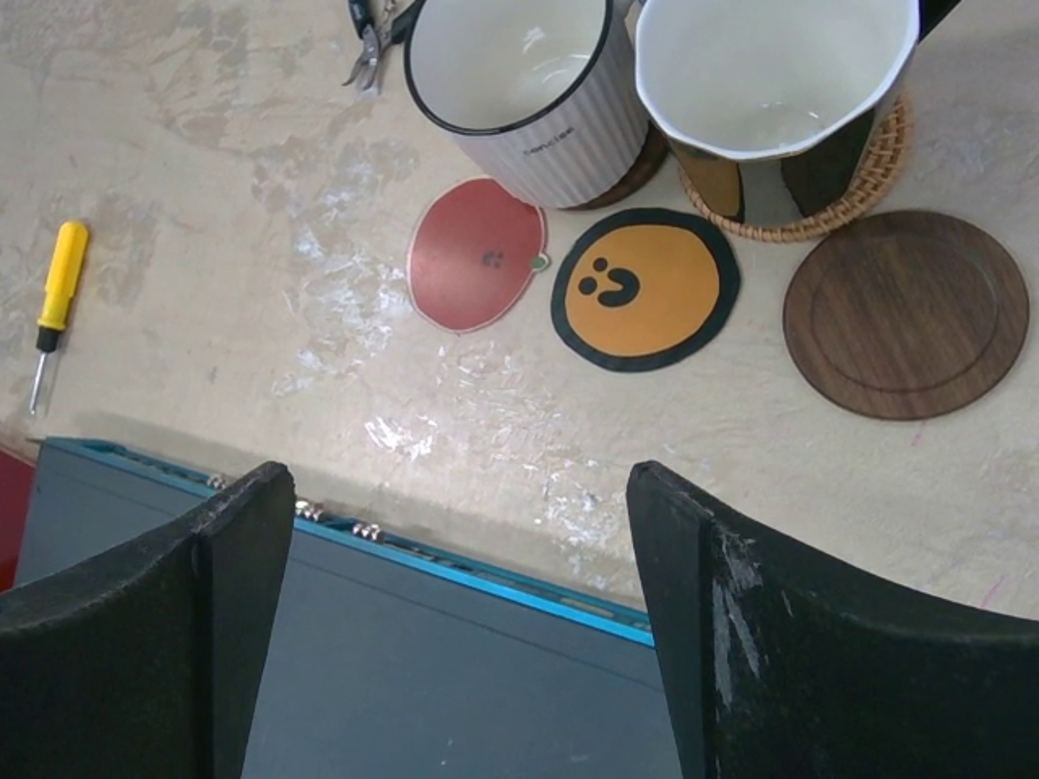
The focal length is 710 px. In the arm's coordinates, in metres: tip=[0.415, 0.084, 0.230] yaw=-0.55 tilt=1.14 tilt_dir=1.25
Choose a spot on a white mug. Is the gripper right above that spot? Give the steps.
White mug: at (518, 65)
Where the gripper would land: (661, 506)
Gap right in the picture ~ -0.038 m
Gap up in the picture ~ 0.195 m
Picture right, in the arm's axes = (cos(yaw), sin(yaw)) = (cos(-0.55), sin(-0.55)) = (0.853, -0.523)
Picture up, in the arm's axes = (-sin(yaw), cos(yaw)) = (0.523, 0.853)
Move = gap right * picture right + gap up * picture up = -0.038 * (0.853, -0.523) + 0.195 * (0.523, 0.853) = (0.070, 0.186) m
Goal = tip + move = (0.415, 0.084) + (0.070, 0.186) = (0.485, 0.270) m
Distance to move = sqrt(0.070**2 + 0.186**2) = 0.199 m
Lined up (within 0.02 m)? 0.199 >= 0.02, so no
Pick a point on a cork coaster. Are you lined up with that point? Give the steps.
Cork coaster: at (887, 158)
Where the gripper would land: (661, 506)
Gap right in the picture ~ 0.108 m
Gap up in the picture ~ 0.147 m
Picture right, in the arm's axes = (cos(yaw), sin(yaw)) = (cos(-0.55), sin(-0.55)) = (0.853, -0.523)
Picture up, in the arm's axes = (-sin(yaw), cos(yaw)) = (0.523, 0.853)
Move = gap right * picture right + gap up * picture up = 0.108 * (0.853, -0.523) + 0.147 * (0.523, 0.853) = (0.169, 0.069) m
Goal = tip + move = (0.415, 0.084) + (0.169, 0.069) = (0.584, 0.153) m
Distance to move = sqrt(0.169**2 + 0.069**2) = 0.183 m
Lined up (within 0.02 m)? 0.183 >= 0.02, so no
